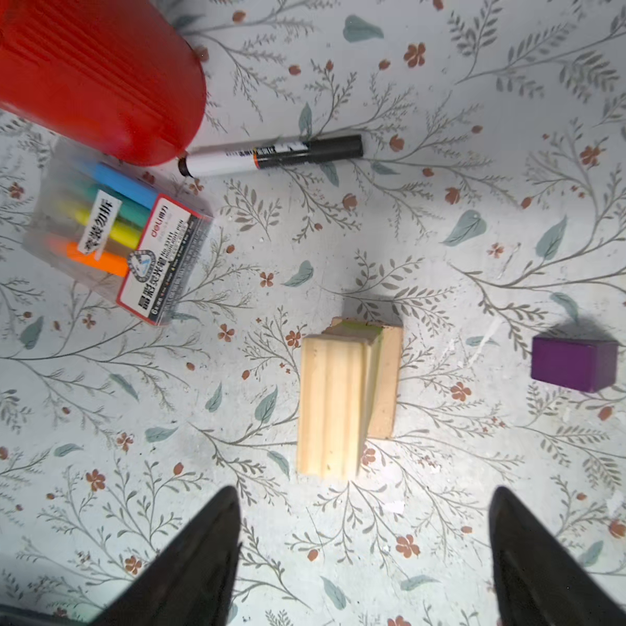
> Compute the distance from the fingertips to the grooved pale brick. Report lengths in mm. Roughly is fine.
68
> Estimate how much forward motion is left before the fingertips draw level with the purple block. Report lengths in mm. Roughly is fine.
130
> Operator question: is the purple block to the gripper's left in this view?
no
